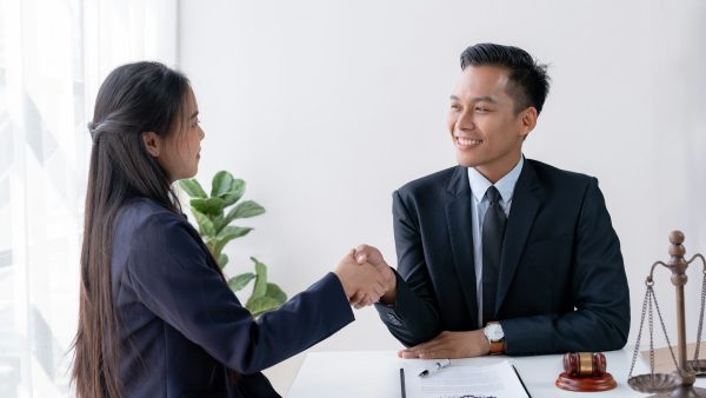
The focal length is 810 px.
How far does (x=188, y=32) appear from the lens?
3818mm

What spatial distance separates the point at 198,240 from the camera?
1607mm

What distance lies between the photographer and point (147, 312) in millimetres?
1589

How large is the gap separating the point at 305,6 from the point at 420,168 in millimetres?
929

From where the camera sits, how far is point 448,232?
7.29 ft

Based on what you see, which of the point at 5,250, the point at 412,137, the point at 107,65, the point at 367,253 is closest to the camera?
the point at 367,253

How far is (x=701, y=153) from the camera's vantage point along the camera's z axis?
3658mm

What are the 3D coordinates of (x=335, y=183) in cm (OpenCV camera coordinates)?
(-8, -8, 384)

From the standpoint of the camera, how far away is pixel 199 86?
3.84m

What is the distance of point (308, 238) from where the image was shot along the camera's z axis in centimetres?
386

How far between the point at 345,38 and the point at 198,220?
3.57 feet

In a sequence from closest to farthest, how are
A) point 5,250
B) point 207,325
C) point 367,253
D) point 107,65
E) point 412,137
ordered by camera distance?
point 207,325 → point 367,253 → point 5,250 → point 107,65 → point 412,137

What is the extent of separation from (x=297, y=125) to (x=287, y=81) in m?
0.21

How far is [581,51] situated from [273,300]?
181cm

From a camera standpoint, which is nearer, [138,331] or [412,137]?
[138,331]

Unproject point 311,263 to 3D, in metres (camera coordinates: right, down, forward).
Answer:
(-0.20, 0.31, 3.87)

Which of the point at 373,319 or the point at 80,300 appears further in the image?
the point at 373,319

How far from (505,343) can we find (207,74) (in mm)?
2359

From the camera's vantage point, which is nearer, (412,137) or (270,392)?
(270,392)

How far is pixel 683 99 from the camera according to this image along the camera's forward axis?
145 inches

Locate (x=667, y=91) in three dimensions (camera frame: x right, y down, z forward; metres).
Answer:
(1.43, -0.49, 3.70)

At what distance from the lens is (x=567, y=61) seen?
12.2 ft

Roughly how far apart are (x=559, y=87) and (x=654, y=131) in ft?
1.56
